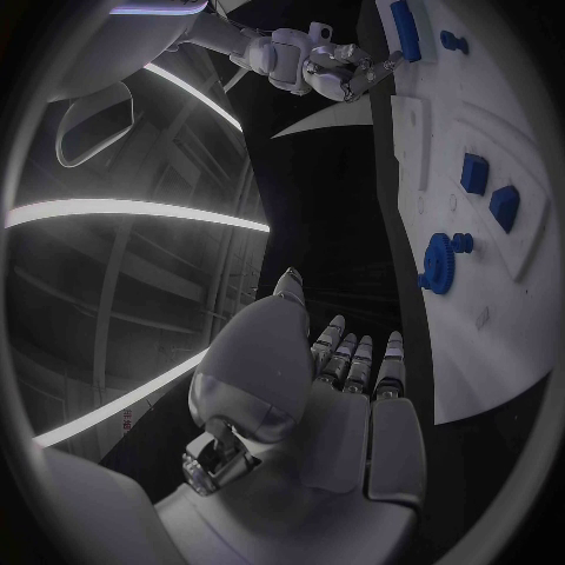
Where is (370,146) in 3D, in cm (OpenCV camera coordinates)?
(57.7, -74.9, 85.3)

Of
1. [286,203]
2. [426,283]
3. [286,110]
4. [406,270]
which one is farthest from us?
[286,203]

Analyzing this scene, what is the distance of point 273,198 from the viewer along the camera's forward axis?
1.468 meters

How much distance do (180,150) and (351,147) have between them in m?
2.256

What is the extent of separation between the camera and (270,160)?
1.199 m

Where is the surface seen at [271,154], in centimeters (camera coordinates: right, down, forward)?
(-11.5, -84.7, 115.6)

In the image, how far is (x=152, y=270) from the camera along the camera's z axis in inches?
63.52

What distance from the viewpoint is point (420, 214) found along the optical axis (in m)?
0.184

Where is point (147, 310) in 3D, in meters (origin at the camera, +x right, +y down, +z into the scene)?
(-1.870, 0.287, 1.708)

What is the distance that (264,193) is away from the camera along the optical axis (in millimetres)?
1458

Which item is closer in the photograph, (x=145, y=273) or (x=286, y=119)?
(x=286, y=119)

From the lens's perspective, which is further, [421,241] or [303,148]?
[303,148]

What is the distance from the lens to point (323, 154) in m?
1.025

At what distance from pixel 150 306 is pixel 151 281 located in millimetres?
343

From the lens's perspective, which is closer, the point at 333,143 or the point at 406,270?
the point at 406,270

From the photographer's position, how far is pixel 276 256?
1.643 meters

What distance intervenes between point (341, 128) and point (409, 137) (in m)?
0.968

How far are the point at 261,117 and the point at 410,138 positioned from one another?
3.958 feet

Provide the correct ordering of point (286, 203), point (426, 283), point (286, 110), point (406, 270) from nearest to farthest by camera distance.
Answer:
point (426, 283) < point (406, 270) < point (286, 110) < point (286, 203)

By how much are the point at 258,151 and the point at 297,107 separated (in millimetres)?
453

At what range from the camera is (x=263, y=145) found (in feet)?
3.665

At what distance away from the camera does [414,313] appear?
24.0cm

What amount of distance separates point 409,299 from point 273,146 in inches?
49.90
